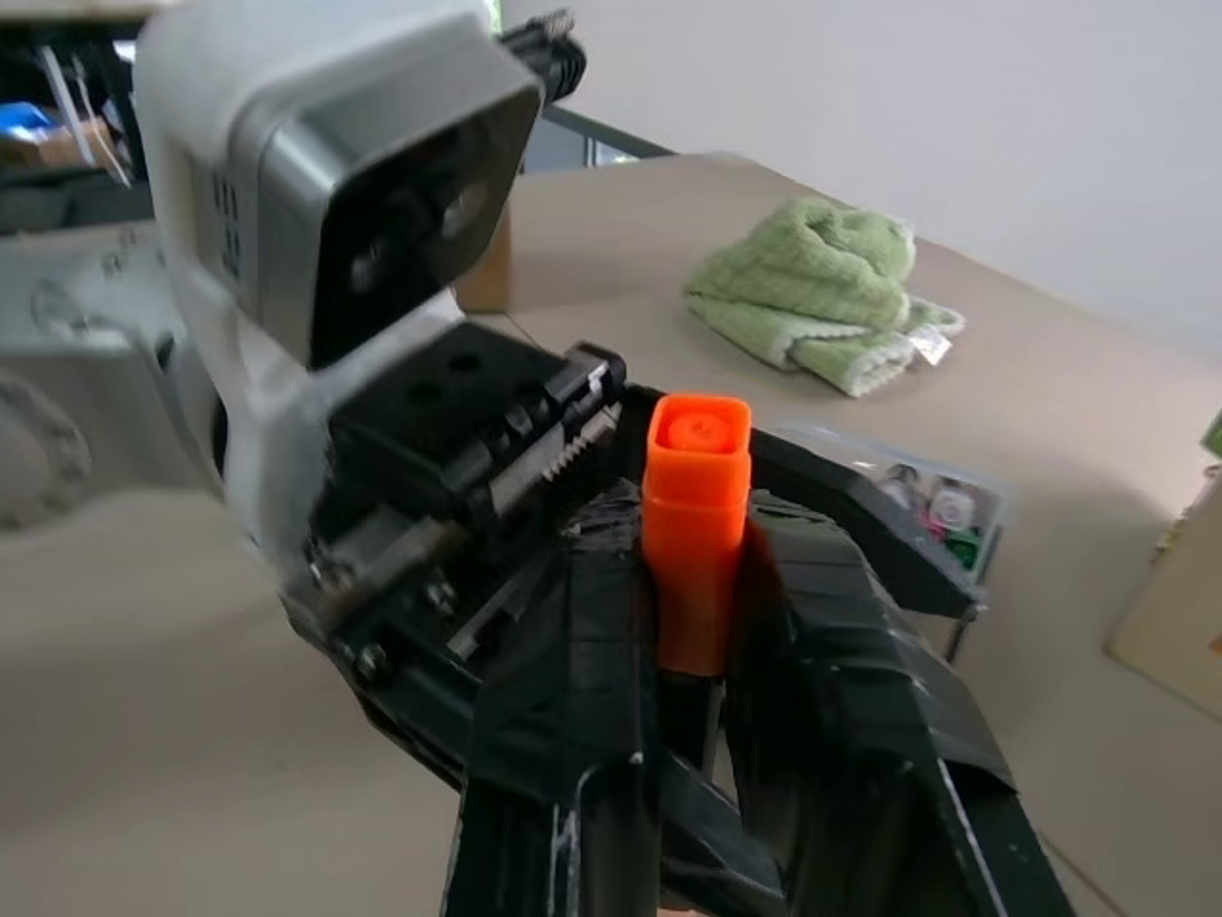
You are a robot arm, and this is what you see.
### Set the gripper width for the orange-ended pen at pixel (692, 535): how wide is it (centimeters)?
roughly 1.0 centimeters

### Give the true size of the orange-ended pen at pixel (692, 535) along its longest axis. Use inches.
About 1.2 inches.

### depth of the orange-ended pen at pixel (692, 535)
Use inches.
It's roughly 3.1 inches from the lens.

